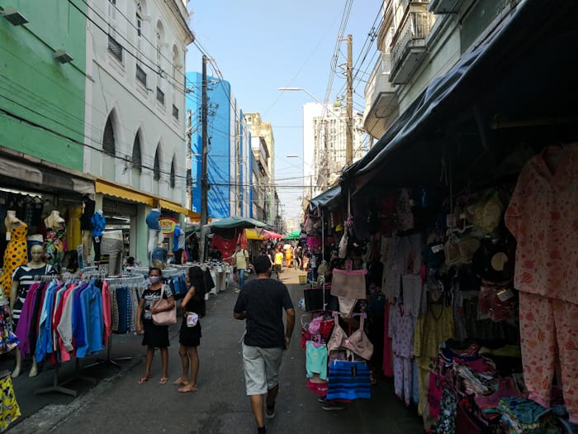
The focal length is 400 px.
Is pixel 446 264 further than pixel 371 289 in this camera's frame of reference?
No

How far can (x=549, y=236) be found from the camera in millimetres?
2297

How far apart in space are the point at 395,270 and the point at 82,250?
6886 millimetres

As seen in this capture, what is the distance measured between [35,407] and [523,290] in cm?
547

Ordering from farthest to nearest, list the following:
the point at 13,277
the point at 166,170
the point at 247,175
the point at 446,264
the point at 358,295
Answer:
the point at 247,175 > the point at 166,170 > the point at 13,277 > the point at 358,295 > the point at 446,264

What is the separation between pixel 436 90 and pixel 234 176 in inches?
1398

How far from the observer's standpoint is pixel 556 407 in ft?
8.07

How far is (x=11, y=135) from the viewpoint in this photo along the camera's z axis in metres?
8.26

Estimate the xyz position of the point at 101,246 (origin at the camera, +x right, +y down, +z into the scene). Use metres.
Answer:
(-4.23, 0.67, 9.09)

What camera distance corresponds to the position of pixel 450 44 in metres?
9.83

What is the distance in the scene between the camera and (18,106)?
848cm

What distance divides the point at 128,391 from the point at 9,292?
2.59 metres

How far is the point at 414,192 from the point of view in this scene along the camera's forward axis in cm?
471

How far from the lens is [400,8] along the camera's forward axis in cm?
1425

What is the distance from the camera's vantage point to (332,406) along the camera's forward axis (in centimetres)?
493

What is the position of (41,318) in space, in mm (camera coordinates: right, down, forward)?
(-3055, 1255, 4984)

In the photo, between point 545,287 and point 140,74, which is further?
point 140,74

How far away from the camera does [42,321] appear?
16.4 feet

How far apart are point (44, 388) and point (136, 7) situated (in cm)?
1373

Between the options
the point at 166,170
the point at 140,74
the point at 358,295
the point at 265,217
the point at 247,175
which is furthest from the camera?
the point at 265,217

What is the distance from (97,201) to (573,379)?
11652 millimetres

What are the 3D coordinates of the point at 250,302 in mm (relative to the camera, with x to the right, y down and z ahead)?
(-415, 929, 4363)

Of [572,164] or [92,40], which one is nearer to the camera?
[572,164]
